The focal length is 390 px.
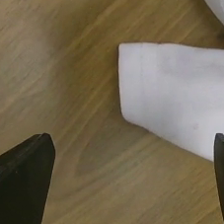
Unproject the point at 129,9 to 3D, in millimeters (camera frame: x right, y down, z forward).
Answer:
(8, -45, 168)

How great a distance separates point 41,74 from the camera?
0.180 m

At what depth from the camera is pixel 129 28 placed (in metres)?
0.171

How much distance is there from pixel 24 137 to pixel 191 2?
3.99 inches

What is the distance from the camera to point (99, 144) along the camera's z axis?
0.192 metres

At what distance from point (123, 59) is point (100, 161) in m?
0.054

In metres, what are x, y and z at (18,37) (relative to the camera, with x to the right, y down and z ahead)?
(-0.041, -0.033, 0.174)

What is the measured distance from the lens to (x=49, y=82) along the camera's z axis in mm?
181

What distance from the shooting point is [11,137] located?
19.2 centimetres

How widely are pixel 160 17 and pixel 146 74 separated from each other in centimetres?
2.6

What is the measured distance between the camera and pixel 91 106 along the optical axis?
7.27 inches

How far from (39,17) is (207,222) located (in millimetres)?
136

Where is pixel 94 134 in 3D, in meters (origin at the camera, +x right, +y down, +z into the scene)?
(-0.008, 0.011, 0.190)

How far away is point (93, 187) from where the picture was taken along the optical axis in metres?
0.201

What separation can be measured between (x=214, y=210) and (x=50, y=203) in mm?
86

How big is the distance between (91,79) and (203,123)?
5.7 centimetres

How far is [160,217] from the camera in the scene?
20.6 cm

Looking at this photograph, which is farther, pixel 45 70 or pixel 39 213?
pixel 45 70

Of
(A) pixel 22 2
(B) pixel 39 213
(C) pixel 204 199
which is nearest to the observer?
(B) pixel 39 213

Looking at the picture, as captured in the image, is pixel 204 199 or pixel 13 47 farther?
pixel 204 199

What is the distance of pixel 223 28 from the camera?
169 mm

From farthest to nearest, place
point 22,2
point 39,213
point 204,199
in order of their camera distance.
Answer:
point 204,199 → point 22,2 → point 39,213

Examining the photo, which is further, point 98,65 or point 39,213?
point 98,65
